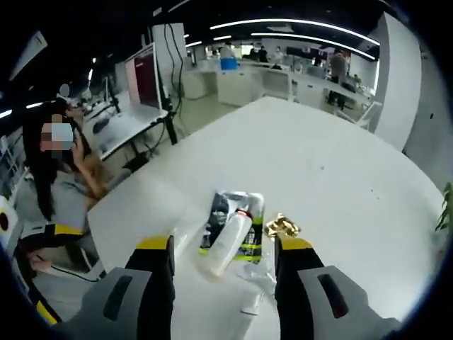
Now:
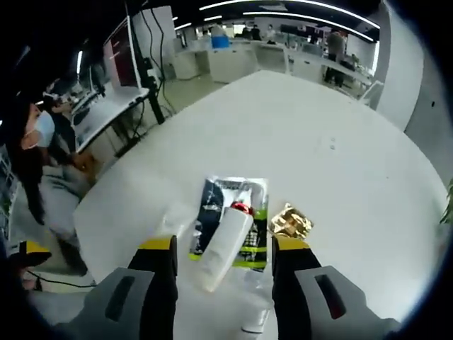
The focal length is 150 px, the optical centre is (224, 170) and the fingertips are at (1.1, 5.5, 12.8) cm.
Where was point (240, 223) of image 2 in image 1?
[241, 226]
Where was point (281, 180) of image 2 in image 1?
[275, 195]
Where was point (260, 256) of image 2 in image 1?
[257, 252]
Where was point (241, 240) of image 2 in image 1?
[241, 239]
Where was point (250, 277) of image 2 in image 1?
[248, 268]
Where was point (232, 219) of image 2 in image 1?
[235, 223]
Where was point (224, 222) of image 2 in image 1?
[228, 224]
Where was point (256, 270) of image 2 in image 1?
[253, 263]
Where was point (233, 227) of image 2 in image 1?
[236, 228]
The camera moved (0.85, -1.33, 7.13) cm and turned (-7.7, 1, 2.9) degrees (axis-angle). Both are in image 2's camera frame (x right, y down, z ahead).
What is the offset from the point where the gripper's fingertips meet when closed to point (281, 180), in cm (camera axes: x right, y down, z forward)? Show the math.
Same point in image 1: (275, 195)
Lens distortion: small
With the camera's turn undone = (275, 195) rotated by (7.7, -1, -2.9) degrees = (272, 172)
Parallax in x = 272 - 281 = -9 px, too small to triangulate
Depth ≈ 27.5 cm
Right of the camera ≈ 11.0 cm
Down from the camera ≈ 1.9 cm
Offset = (right, down, depth) - fingertips = (11.0, 1.9, 27.5) - (1.1, 5.5, 12.8) = (9.9, -3.6, 14.7) cm
Would closing now pinch that exact spot? no
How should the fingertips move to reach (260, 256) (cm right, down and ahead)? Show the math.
Same point in image 1: (257, 252)
Lens distortion: significant, but it mostly cancels in the depth
With the camera's turn undone = (257, 252) rotated by (7.7, -1, -2.9) degrees = (256, 226)
Parallax in y = 226 - 256 = -30 px
Pixels from centre = 226 - 170 = 56 px
Depth = (focal length × move down - pixels from centre × move ahead) / parallax = (150 × (-1.33) - 56 × 7.13) / (-30) = (-199.5 - 399.28) / (-30) = -598.78 / (-30) = 20.0 cm
Right of the camera ≈ 5.7 cm
Down from the camera ≈ 13.3 cm
Offset = (right, down, depth) - fingertips = (5.7, 13.3, 20.0) - (1.1, 5.5, 12.8) = (4.6, 7.8, 7.2) cm
Would closing now pinch that exact spot? no
